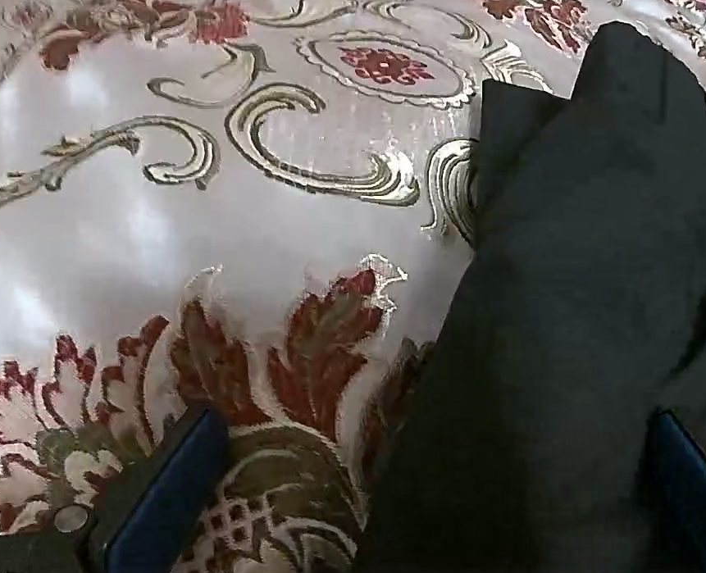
**Check whether the spot at (380,238) lies at a greater depth than the spot at (348,502). Return a boolean.**
True

**depth of the spot at (569,243)
Give it in inches.**
5.3

**What's the distance from my viewpoint to the spot at (214,262) (inches)?**
5.2

**Depth check: which is nearer the camera, the spot at (319,238) or the spot at (70,467)?**
spot at (70,467)

**Check whether the distance from the camera to the spot at (256,425) exceeds 7 inches. Return a boolean.**
False

**how far apart the spot at (319,238) and the spot at (70,467)
Give it in inches.**
3.5

